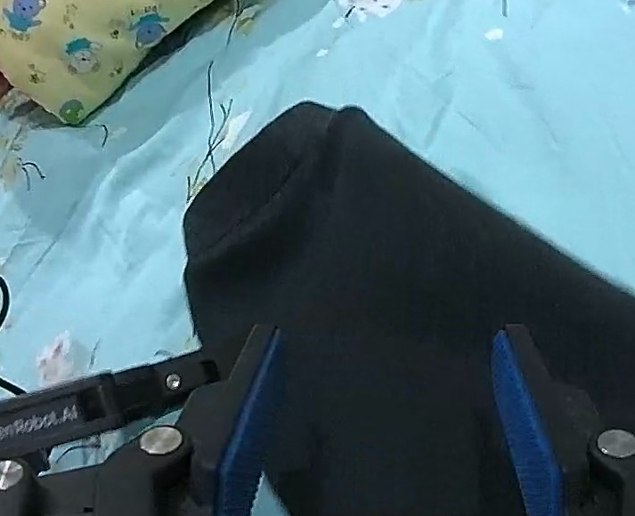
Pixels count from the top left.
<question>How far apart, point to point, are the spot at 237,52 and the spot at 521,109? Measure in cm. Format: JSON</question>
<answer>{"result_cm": 24.0}</answer>
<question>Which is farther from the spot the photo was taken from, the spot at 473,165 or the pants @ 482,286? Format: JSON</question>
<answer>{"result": "spot at 473,165"}</answer>
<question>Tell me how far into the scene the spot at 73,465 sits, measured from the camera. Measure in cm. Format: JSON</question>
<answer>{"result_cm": 29.5}</answer>
